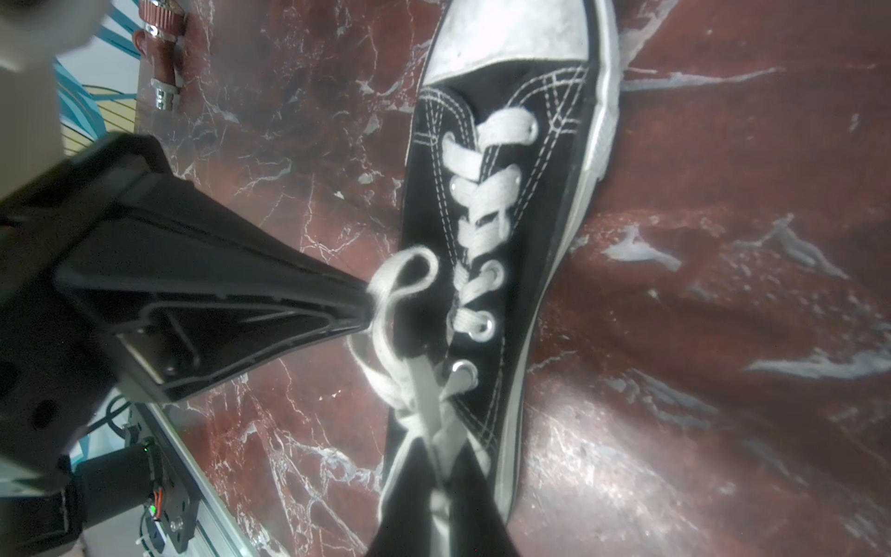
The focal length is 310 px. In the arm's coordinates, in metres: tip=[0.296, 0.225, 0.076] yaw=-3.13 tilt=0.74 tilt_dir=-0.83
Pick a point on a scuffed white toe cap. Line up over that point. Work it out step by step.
Scuffed white toe cap: pixel (490, 31)
Where the gripper would land: (511, 394)
Gap right in the picture: about 0.009 m, after correcting for the viewing angle (in raw pixels, the point is left of the landing spot)
Gap up in the picture: about 0.134 m
Picture right, in the arm's axes = (cos(yaw), sin(yaw)) = (cos(-3.13), sin(-3.13)) = (-1.000, -0.012)
Picture up, in the arm's axes = (-sin(yaw), cos(yaw)) = (0.012, -1.000)
Move = gap right * picture right + gap up * picture up = 0.009 * (-1.000, -0.012) + 0.134 * (0.012, -1.000) = (-0.007, -0.134) m
Goal = tip + move = (0.296, 0.225) + (-0.007, -0.134) = (0.289, 0.091) m
Length of the move = sqrt((-0.007)^2 + (-0.134)^2) = 0.134 m
Lined up before moving (within 0.02 m)? 0.134 >= 0.02, so no
